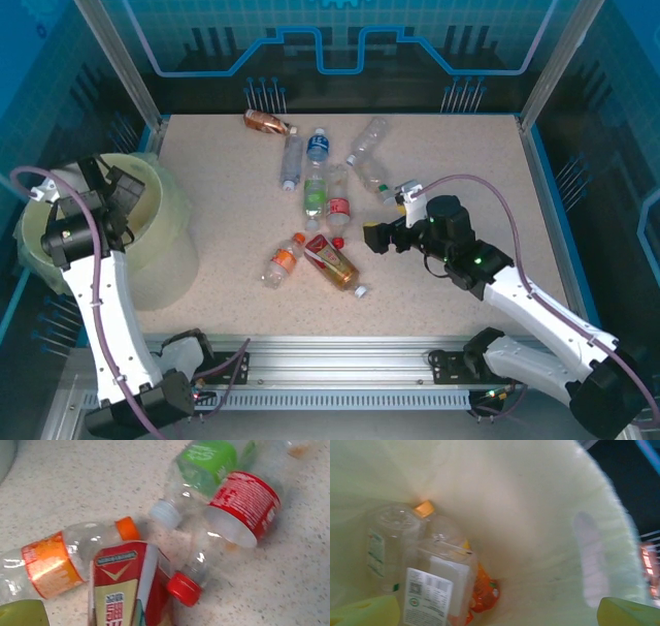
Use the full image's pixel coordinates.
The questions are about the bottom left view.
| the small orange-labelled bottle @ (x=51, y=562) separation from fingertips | 27 cm |
